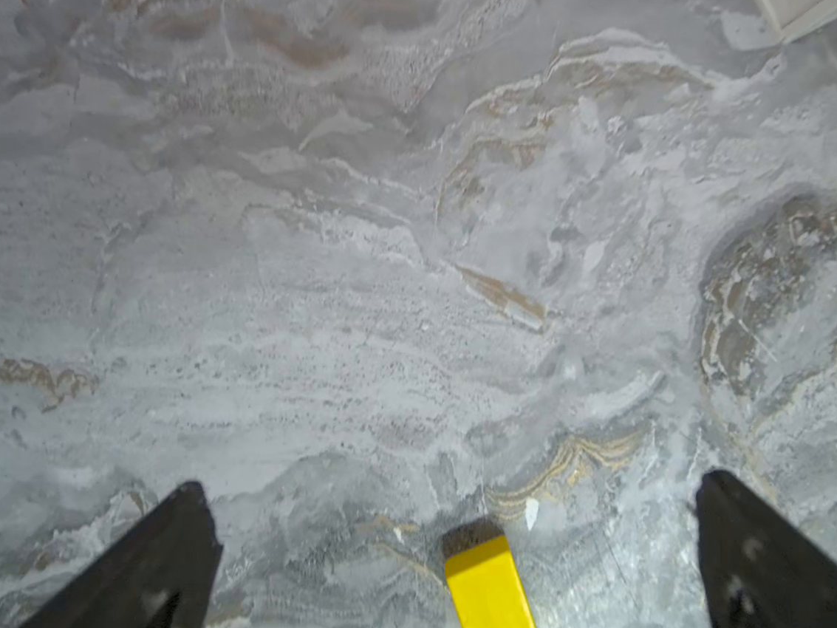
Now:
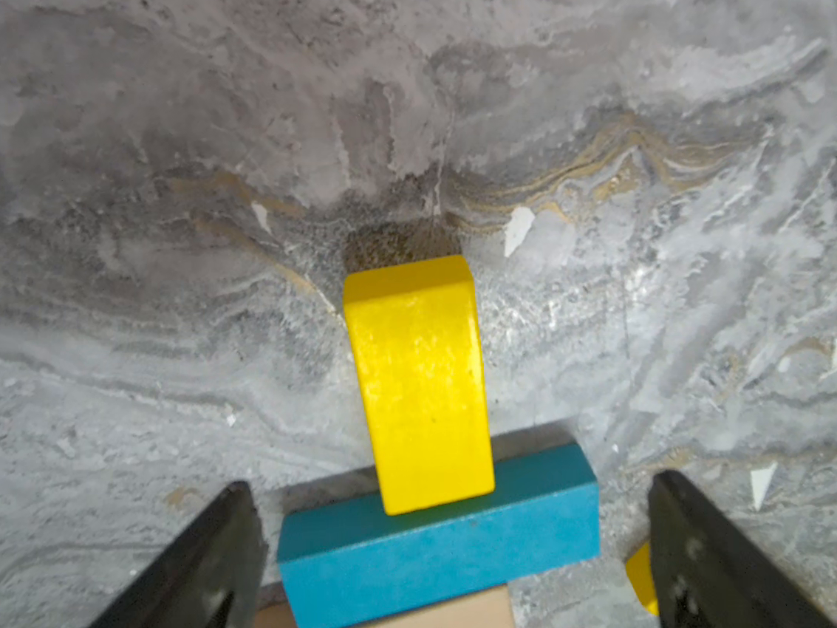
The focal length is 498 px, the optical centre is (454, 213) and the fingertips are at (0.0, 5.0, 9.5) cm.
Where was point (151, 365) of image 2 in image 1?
out of view
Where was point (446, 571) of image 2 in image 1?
out of view
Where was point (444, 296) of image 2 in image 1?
[497, 562]
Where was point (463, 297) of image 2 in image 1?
[508, 561]
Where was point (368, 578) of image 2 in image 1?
out of view
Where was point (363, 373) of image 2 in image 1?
[463, 622]
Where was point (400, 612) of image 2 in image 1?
out of view
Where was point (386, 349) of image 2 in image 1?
[472, 603]
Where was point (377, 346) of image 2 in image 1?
[467, 602]
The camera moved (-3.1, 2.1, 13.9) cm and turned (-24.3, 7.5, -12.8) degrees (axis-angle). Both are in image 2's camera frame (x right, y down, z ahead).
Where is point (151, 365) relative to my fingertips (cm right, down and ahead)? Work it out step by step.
In image 1: out of view, so can't triangulate
Depth ≈ 12.1 cm
Right of the camera ≈ -7.4 cm
Down from the camera ≈ 3.5 cm
From the fingertips = (right, down, depth) − fingertips = (-7.4, 3.5, 12.1) − (0.0, 5.0, 9.5) = (-7.4, -1.5, 2.6) cm
If I closed now, would that point be between the fingertips? no
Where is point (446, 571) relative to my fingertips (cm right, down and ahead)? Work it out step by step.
In image 1: out of view, so can't triangulate
Depth ≈ 14.1 cm
Right of the camera ≈ -0.2 cm
Down from the camera ≈ 9.5 cm
From the fingertips = (right, down, depth) − fingertips = (-0.2, 9.5, 14.1) − (0.0, 5.0, 9.5) = (-0.2, 4.5, 4.6) cm
If I closed now, would that point be between the fingertips? no
